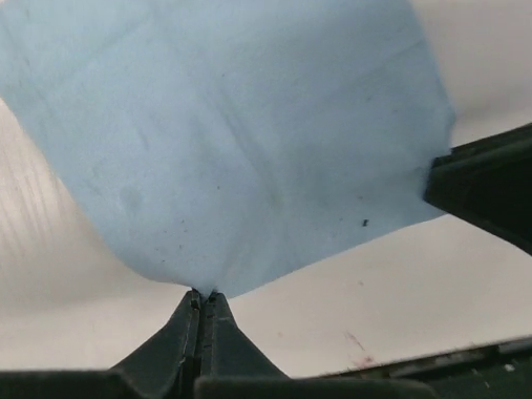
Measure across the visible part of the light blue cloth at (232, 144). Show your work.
True size ≈ 16.7 cm
Opposite edges: (37, 144), (448, 144)
Size in pixels = 448 - 37 = 411 px
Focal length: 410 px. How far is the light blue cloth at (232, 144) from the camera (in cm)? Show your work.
Distance = focal length × true size / size in pixels = 410 × 16.7 / 411 = 16.7 cm
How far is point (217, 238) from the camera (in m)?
0.176
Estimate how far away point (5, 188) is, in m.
0.159
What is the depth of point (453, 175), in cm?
11.8
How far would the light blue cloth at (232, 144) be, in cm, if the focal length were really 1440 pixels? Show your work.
Distance = focal length × true size / size in pixels = 1440 × 16.7 / 411 = 58.5 cm
